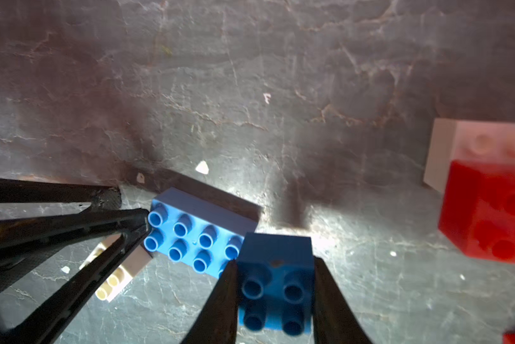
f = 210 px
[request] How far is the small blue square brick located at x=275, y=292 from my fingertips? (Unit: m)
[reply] 0.009
